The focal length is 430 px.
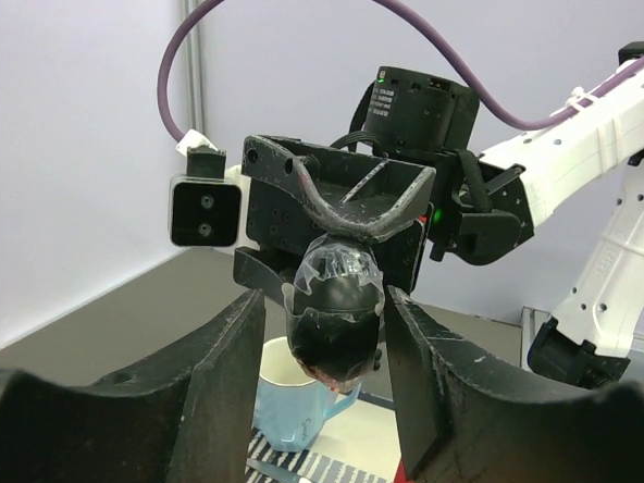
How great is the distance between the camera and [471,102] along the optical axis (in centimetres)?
28.3

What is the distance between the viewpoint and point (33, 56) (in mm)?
615

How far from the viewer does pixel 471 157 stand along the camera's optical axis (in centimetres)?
29.5

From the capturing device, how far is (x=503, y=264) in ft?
2.60

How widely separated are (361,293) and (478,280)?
0.77 meters

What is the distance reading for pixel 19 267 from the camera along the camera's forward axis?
2.159 ft

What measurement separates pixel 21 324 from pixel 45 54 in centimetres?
42.3

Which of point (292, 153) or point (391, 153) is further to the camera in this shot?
point (391, 153)

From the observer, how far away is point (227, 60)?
874 millimetres

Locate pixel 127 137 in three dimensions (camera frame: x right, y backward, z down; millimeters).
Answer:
(-367, -797, -196)

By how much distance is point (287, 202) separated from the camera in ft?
0.77

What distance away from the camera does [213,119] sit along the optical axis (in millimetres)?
937

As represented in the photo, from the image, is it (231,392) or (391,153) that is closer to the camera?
(231,392)

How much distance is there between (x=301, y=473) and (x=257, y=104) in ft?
2.28

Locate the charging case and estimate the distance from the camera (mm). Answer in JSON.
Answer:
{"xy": [336, 302], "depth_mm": 109}

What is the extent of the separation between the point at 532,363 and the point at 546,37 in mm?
486

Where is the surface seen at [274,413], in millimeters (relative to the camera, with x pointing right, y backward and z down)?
(-50, -445, 182)

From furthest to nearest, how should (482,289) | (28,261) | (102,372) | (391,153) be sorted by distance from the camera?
(482,289) → (28,261) → (102,372) → (391,153)
